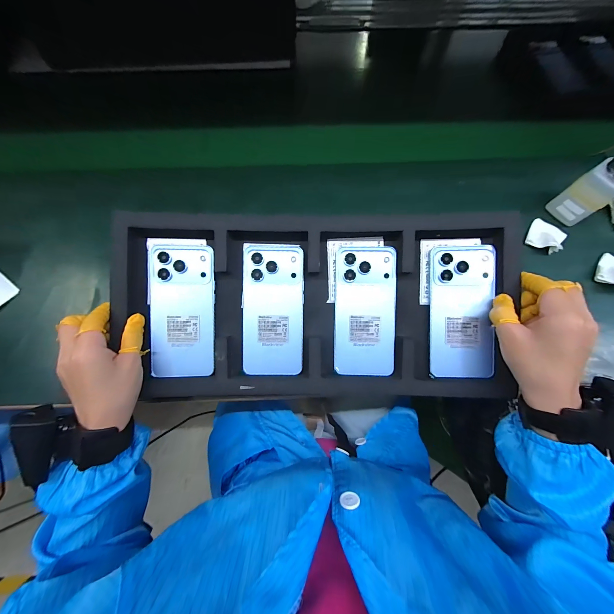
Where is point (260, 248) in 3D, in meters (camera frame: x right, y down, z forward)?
(-0.059, -0.075, 0.329)

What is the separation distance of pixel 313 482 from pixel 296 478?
20 millimetres

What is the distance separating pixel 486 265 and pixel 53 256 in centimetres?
63.2

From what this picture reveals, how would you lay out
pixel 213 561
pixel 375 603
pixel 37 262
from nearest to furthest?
pixel 375 603
pixel 213 561
pixel 37 262

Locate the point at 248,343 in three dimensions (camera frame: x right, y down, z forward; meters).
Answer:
(-0.074, 0.047, 0.329)

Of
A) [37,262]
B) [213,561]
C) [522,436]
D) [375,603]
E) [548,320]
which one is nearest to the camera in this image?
[375,603]

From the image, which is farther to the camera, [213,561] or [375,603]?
[213,561]

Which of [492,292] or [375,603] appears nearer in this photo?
[375,603]

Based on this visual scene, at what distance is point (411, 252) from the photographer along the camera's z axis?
31.5 centimetres

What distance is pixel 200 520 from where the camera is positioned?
9.80 inches

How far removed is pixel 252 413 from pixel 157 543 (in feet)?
0.882

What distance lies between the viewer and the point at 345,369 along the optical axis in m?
0.330

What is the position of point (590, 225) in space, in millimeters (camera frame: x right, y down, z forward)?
(462, -133, 422)

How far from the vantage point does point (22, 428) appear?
0.786 feet

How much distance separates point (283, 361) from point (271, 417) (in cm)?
19.8

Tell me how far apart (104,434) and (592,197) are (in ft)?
2.290

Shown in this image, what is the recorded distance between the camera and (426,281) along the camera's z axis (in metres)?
0.332

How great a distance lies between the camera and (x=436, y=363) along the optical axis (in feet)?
1.062

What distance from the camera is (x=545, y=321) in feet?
0.830

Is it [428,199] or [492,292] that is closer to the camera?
[492,292]

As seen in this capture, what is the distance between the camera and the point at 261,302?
0.331 meters

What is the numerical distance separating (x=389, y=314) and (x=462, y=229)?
5.39 inches

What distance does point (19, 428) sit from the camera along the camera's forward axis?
237 mm
